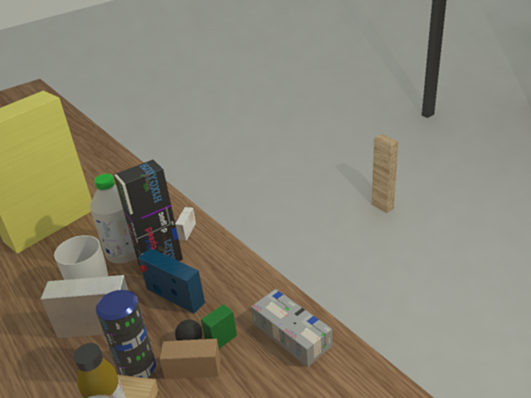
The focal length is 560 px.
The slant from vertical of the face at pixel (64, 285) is 90°.
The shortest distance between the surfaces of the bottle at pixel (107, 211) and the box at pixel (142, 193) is 1.9 centimetres.
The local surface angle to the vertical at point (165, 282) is 0°.
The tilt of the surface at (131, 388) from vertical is 90°.
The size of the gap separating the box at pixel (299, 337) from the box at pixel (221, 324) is 3.2 centimetres.
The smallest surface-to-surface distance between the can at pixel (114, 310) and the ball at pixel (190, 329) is 3.7 centimetres.
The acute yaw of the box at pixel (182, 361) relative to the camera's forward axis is 87°.
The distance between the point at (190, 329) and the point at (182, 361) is 5.4 centimetres.
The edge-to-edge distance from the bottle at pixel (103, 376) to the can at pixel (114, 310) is 4.1 centimetres.
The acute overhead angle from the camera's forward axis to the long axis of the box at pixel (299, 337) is 39°.
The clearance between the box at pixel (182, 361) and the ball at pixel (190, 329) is 1.2 centimetres.
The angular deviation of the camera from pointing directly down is 55°.
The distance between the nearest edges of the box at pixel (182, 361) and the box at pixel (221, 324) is 1.1 centimetres.
